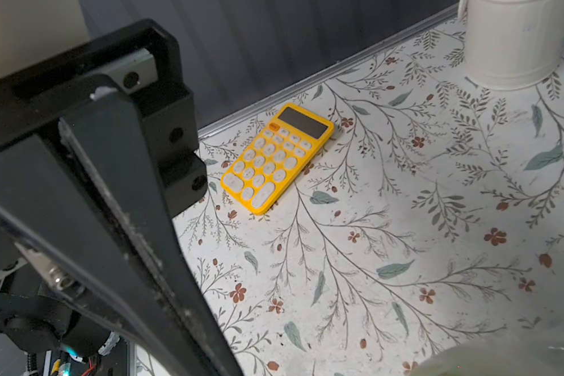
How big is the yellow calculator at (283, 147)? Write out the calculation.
Actual span ≈ 13.8 cm
Edges: (238, 200), (313, 113)
Apparent span = √((313 − 238)² + (200 − 113)²) = 115 px
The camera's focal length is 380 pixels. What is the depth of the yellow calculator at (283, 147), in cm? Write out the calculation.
Depth = focal length × actual span ÷ apparent span = 380 × 13.8 ÷ 115 = 45.6 cm
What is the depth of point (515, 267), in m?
0.321
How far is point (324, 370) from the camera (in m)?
0.336
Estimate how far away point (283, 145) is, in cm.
47.0
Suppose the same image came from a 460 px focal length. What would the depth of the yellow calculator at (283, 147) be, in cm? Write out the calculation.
Depth = focal length × actual span ÷ apparent span = 460 × 13.8 ÷ 115 = 55.2 cm
